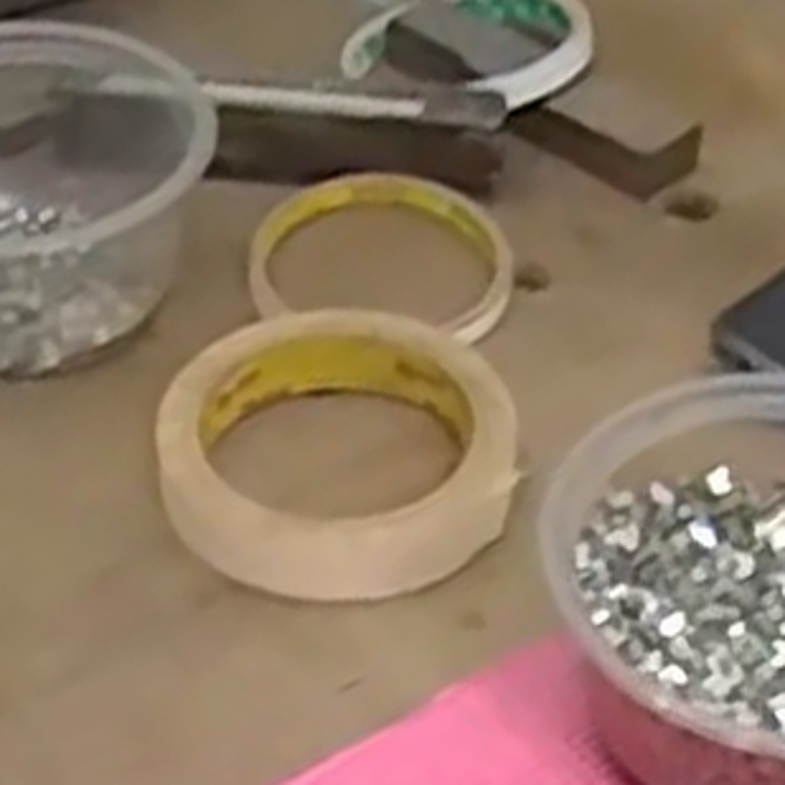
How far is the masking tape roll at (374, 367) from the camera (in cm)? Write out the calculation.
Opposite edges: (155, 450), (517, 450)
True span ~ 10.1 cm
Span in pixels = 517 - 155 = 362 px
Focal length ~ 1940 px
Depth = focal length * true span / span in pixels = 1940 * 10.1 / 362 = 54.1 cm
